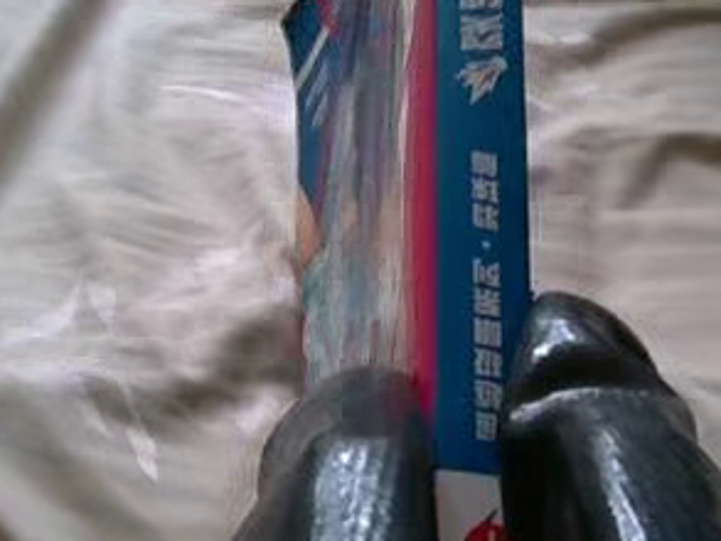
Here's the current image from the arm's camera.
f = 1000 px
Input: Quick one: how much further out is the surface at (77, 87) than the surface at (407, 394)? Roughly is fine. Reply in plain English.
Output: It's 435mm deeper.
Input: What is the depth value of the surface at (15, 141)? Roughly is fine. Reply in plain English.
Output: Depth: 481mm.
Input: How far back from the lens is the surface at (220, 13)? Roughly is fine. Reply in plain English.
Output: I'd estimate 575mm.
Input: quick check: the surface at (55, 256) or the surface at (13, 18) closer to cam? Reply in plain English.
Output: I'd say the surface at (55, 256).
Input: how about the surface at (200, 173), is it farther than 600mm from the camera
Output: No
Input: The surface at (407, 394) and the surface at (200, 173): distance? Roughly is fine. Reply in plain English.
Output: They're about 389mm apart.
